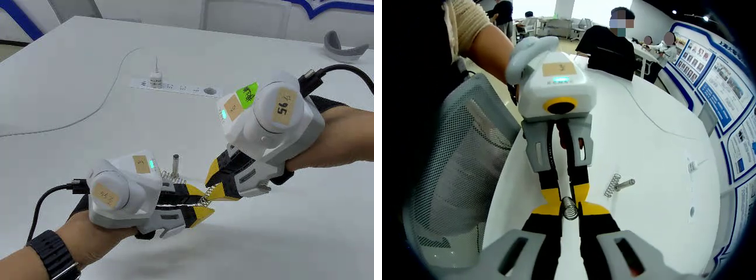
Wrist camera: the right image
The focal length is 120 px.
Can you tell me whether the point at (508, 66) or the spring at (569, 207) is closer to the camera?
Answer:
point at (508, 66)
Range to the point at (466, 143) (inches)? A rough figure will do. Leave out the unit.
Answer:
6
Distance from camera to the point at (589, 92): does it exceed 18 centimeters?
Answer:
No.
